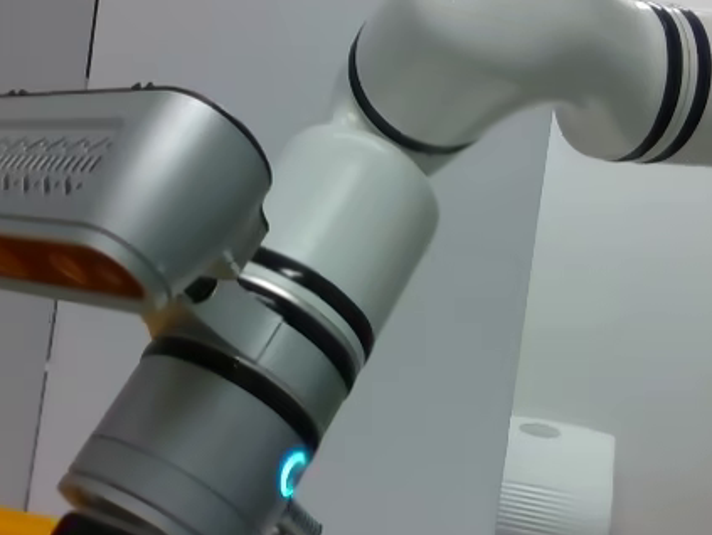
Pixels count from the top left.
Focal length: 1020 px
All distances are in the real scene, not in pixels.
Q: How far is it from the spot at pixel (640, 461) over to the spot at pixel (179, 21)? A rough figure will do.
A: About 248 centimeters
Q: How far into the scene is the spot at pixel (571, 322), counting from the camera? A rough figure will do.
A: About 307 centimeters
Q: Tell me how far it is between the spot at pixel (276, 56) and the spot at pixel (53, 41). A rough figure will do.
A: About 19 centimeters
